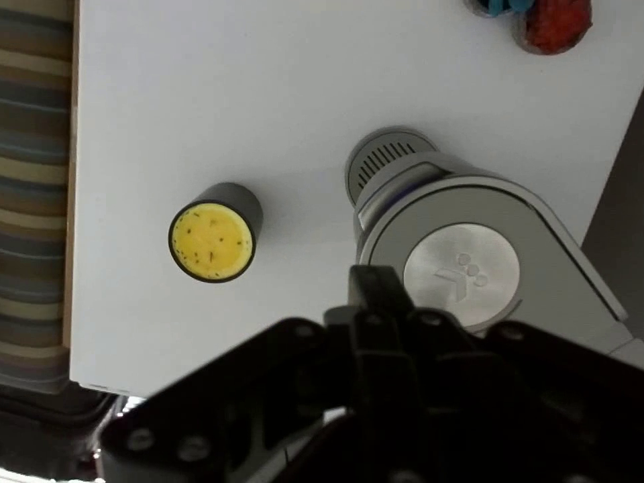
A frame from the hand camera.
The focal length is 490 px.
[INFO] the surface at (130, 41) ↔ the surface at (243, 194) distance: 207 millimetres
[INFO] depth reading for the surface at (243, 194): 545 millimetres
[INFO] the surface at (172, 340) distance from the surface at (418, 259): 461 millimetres
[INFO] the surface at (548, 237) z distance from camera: 276 millimetres
